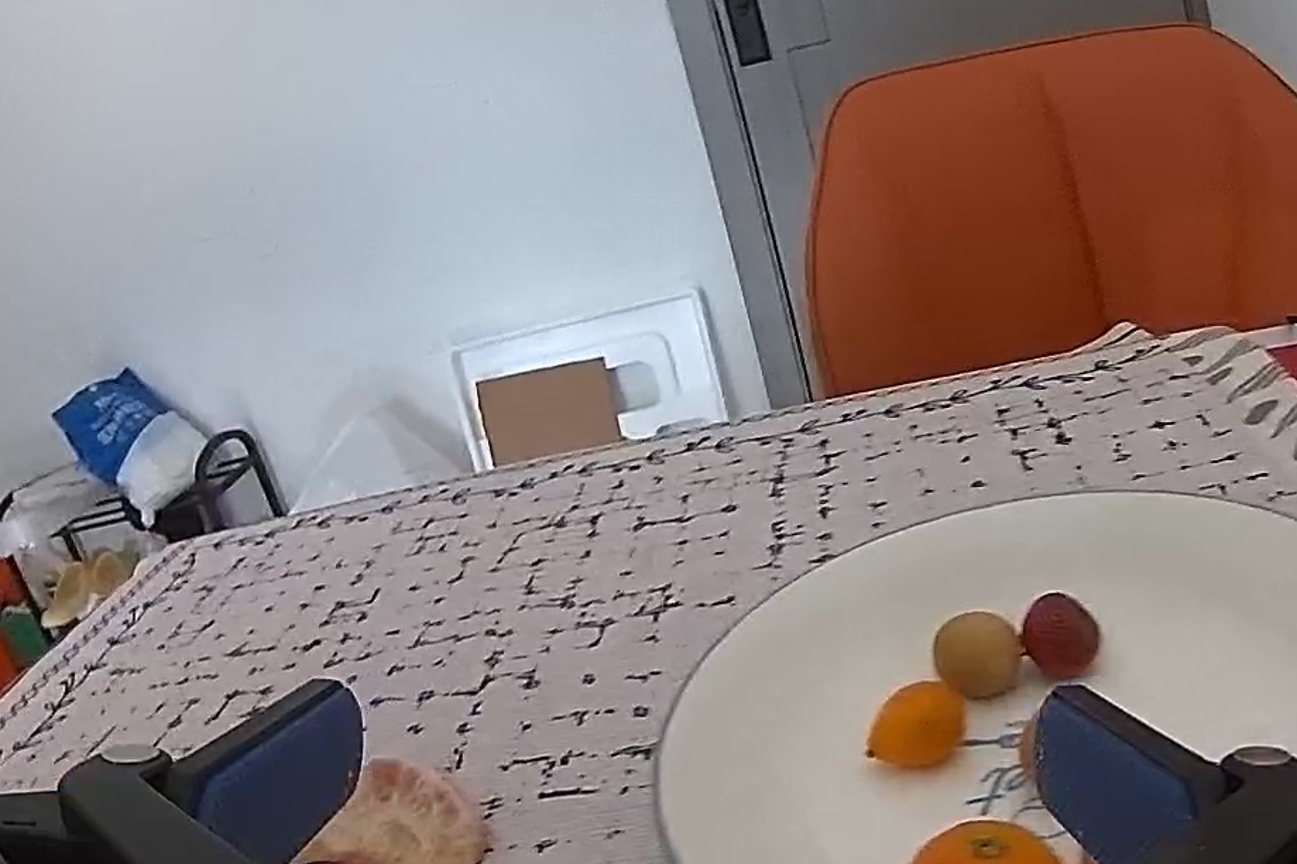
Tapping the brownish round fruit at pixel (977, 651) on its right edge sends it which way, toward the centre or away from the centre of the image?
Toward the centre
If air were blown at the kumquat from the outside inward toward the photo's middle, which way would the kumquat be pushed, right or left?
Left
